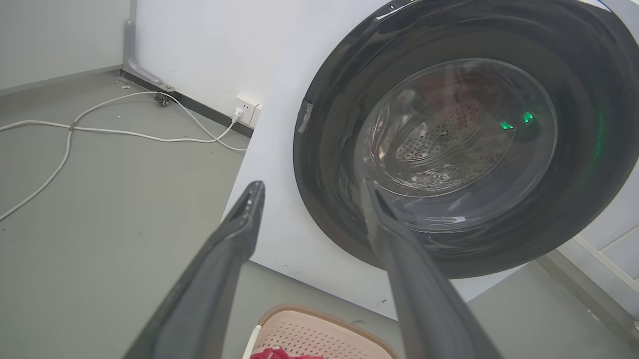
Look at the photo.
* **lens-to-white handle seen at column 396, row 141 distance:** Not found
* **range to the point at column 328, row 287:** 25.4 inches
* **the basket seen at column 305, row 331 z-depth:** 19.1 inches
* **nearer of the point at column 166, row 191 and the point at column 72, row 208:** The point at column 72, row 208
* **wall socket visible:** Yes
